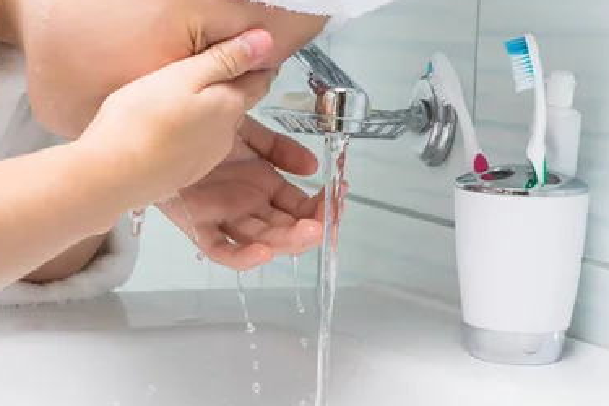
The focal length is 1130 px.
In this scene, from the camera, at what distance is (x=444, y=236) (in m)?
1.02

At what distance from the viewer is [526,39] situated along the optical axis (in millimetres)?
808

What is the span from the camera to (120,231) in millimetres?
1063

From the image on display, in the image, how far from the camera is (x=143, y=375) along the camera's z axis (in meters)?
0.89

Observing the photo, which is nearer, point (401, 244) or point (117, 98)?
point (117, 98)

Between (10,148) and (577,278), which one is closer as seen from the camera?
(577,278)

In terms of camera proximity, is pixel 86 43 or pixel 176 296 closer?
pixel 86 43

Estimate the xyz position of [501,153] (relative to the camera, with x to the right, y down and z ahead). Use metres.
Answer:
(0.16, -0.04, 0.94)

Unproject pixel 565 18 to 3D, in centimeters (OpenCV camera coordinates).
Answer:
(20, -14, 87)

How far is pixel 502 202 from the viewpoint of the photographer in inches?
31.5

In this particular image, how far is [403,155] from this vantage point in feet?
3.50

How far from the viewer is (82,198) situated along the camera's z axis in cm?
66

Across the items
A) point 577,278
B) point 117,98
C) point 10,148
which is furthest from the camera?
point 10,148

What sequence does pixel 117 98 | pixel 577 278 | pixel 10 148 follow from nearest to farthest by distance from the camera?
1. pixel 117 98
2. pixel 577 278
3. pixel 10 148

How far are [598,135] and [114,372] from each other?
16.2 inches

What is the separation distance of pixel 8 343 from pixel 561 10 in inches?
19.6

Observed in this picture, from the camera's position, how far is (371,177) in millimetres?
1120

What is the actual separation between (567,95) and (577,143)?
39 millimetres

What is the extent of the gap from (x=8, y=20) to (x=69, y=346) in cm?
26

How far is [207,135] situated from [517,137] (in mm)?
308

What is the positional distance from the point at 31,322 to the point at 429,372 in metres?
0.33

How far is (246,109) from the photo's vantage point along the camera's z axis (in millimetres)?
770

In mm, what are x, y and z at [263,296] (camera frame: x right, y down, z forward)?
(-38, 87, 1052)
